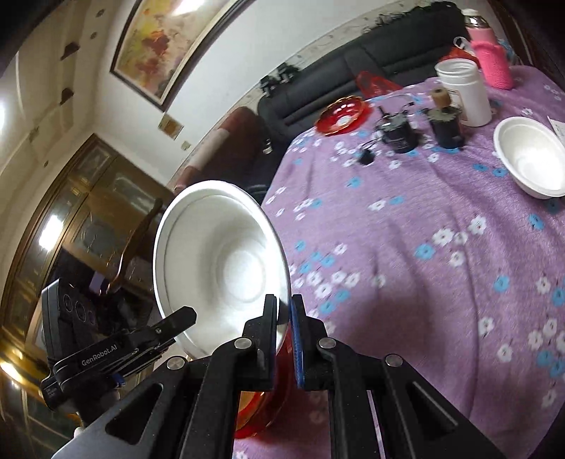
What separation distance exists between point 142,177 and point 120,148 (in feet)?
2.213

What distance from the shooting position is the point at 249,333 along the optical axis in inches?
3.66

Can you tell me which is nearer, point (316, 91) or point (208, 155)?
point (316, 91)

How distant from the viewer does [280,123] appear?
1.419 meters

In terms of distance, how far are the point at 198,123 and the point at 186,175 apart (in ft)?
3.669

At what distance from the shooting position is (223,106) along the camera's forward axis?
1681 millimetres

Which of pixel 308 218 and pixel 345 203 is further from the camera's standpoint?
pixel 308 218

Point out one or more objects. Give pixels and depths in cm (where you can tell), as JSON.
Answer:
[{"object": "small red glass dish", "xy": [340, 114]}, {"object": "pink-sleeved flask", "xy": [491, 56]}, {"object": "white jar", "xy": [462, 91]}, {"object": "white bowl", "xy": [218, 261], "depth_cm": 20.1}, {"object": "red plate", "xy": [261, 405], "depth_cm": 17.3}]

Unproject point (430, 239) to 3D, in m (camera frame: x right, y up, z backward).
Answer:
(0.182, 0.006, -0.214)

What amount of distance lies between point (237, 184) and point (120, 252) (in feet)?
7.232

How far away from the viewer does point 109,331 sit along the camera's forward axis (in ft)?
10.039

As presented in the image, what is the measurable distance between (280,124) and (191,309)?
5.123ft

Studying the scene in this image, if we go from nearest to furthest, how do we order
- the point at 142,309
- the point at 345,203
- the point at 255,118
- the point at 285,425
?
the point at 285,425
the point at 345,203
the point at 255,118
the point at 142,309

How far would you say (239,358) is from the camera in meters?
0.075

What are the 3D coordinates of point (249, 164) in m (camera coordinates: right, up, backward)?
(-0.220, 0.608, -1.564)

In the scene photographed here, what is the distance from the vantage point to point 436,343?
15.3cm

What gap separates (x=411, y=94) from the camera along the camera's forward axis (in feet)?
1.145

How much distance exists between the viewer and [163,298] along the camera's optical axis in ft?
0.615
